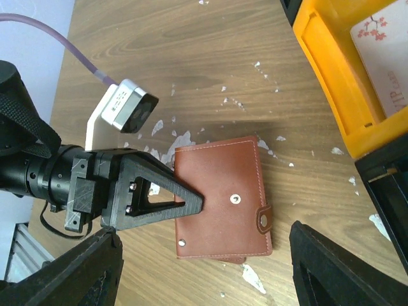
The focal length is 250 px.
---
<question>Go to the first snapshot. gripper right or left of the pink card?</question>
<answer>left</answer>
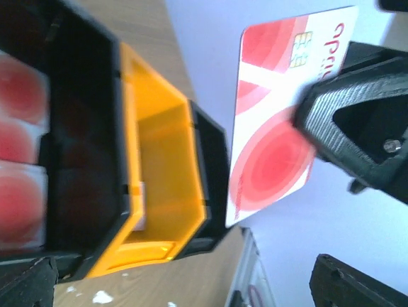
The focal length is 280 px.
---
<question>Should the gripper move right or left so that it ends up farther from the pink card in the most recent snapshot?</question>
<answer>left</answer>
